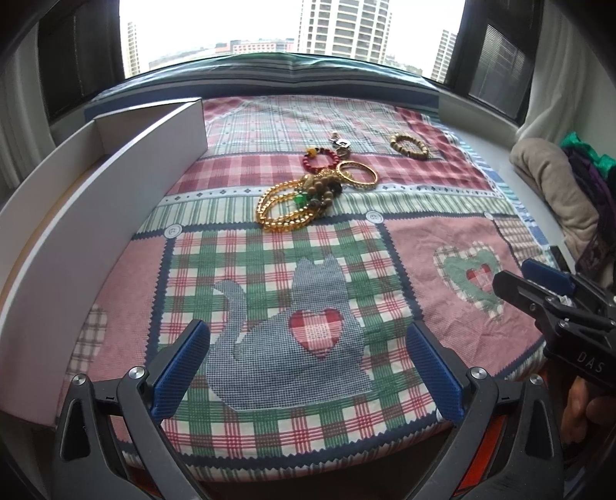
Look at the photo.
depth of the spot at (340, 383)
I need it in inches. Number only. 6.6
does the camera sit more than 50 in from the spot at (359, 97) no
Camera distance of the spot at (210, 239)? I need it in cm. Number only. 24.2
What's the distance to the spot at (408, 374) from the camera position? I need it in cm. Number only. 17.2
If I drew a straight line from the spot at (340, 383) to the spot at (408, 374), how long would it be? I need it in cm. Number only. 6.1
